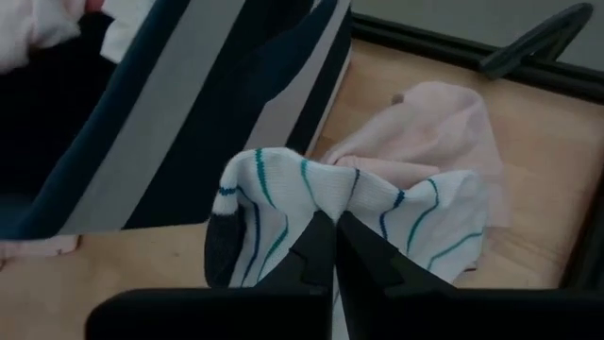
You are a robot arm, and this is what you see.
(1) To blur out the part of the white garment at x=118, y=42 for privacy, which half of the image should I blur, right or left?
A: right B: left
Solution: B
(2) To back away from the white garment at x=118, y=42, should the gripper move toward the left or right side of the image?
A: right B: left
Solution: A
